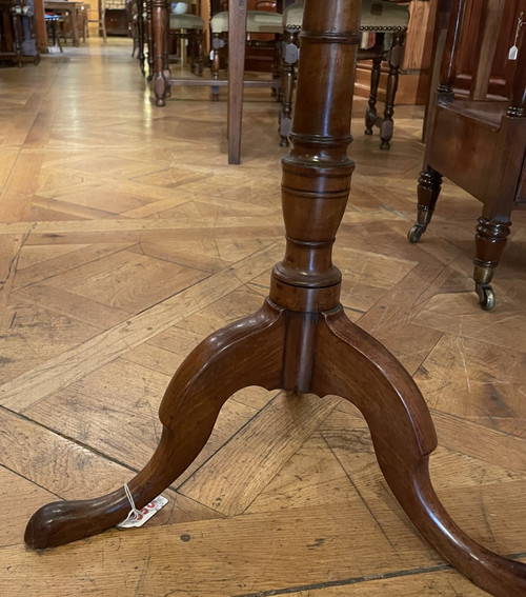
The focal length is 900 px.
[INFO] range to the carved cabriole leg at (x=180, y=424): 753 mm
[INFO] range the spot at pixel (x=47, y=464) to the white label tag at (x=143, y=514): 103 mm
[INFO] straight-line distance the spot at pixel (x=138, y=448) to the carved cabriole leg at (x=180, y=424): 93 mm
